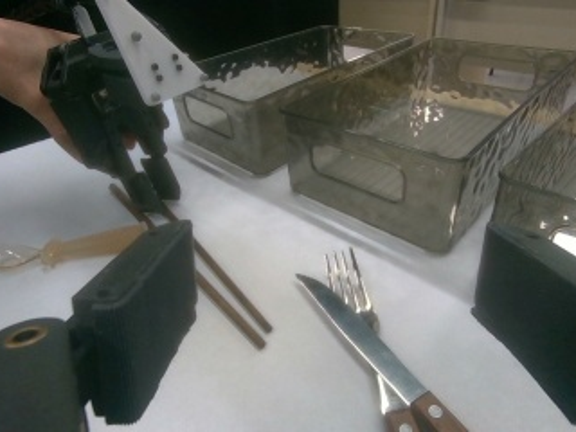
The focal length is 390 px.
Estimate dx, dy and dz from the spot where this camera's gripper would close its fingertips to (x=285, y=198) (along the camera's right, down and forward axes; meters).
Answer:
(-0.014, -0.022, 0.236)

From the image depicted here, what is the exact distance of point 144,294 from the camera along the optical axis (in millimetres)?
72

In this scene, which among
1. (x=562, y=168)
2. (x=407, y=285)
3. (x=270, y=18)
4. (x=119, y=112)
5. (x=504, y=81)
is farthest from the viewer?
(x=270, y=18)

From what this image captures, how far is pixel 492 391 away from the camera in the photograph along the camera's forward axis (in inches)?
7.51

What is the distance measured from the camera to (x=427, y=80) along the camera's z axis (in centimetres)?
47.2

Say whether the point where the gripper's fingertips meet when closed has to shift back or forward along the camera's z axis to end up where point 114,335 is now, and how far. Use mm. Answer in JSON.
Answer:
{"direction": "back", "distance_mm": 47}

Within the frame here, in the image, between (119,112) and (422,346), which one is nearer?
(422,346)

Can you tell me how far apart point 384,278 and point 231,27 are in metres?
1.170

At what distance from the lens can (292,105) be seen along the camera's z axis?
1.058 feet

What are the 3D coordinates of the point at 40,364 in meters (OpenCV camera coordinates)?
(-0.035, 0.021, 0.056)

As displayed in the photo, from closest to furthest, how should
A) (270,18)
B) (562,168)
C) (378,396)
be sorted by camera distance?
1. (378,396)
2. (562,168)
3. (270,18)

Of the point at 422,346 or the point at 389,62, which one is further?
the point at 389,62

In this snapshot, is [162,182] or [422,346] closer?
[422,346]

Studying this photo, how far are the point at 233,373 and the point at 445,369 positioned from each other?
4.48 inches

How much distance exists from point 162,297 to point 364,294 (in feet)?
0.609

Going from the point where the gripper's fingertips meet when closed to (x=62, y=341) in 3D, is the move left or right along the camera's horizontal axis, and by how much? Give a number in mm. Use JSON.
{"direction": "left", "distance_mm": 47}

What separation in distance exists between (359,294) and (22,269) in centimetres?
25.6

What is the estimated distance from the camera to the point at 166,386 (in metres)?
0.213

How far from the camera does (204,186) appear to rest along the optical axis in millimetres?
378

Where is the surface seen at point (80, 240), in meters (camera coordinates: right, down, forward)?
(-0.163, 0.019, 0.312)

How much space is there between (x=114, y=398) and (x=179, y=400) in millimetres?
154

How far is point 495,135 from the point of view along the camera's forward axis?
9.85 inches

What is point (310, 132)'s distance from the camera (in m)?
0.295

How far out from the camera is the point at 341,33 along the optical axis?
0.545 metres

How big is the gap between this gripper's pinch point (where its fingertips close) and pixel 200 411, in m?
0.140

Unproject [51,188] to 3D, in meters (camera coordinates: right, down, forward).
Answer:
(-0.241, -0.029, 0.404)

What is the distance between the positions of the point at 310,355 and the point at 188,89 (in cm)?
19.7
